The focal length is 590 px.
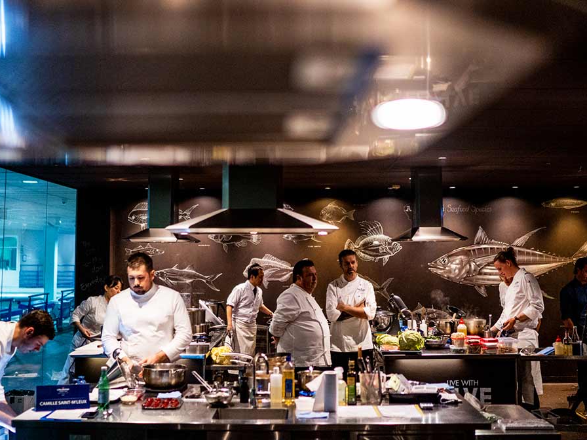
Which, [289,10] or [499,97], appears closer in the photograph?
[289,10]

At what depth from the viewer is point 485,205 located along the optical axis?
8.86 metres

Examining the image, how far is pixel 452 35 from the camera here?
2698 millimetres

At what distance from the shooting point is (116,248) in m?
9.03

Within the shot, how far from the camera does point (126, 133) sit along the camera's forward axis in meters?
4.81

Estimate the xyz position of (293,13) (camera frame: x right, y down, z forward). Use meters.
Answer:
(0.00, -0.85, 2.45)

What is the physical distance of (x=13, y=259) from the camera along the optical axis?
708 cm

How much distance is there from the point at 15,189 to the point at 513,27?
6.33 meters

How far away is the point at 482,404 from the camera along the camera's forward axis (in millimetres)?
4157

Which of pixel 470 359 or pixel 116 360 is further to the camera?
pixel 470 359

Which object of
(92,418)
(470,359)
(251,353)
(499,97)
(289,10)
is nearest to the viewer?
(289,10)

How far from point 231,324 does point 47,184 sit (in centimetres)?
319

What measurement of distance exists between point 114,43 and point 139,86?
701mm

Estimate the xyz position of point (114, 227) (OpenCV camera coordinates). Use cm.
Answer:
(-274, 12, 906)

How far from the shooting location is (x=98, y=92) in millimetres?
3613

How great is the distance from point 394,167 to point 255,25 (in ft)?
14.7

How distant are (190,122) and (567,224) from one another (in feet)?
21.5

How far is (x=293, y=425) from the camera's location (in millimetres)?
3125

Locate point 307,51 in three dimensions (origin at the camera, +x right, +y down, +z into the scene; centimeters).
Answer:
(7, -82, 289)

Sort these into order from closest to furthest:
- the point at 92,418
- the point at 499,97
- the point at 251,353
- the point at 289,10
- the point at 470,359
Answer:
the point at 289,10 → the point at 92,418 → the point at 499,97 → the point at 470,359 → the point at 251,353

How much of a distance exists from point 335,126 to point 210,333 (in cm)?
339

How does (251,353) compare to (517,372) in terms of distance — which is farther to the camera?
(251,353)

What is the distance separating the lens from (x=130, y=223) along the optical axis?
29.7ft
